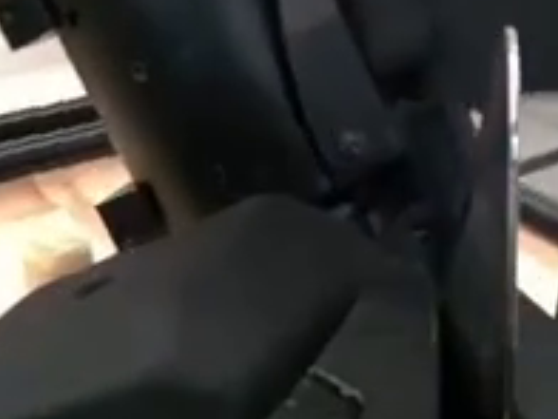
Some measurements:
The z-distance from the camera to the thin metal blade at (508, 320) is 8 cm.
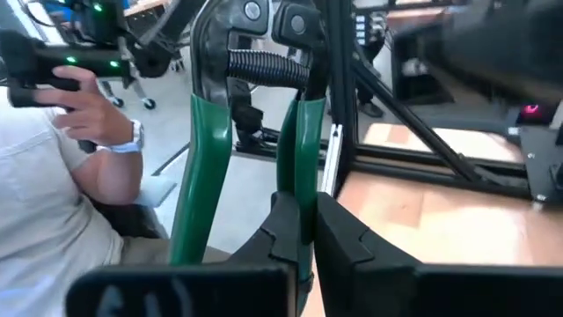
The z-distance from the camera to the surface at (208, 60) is 9 cm.
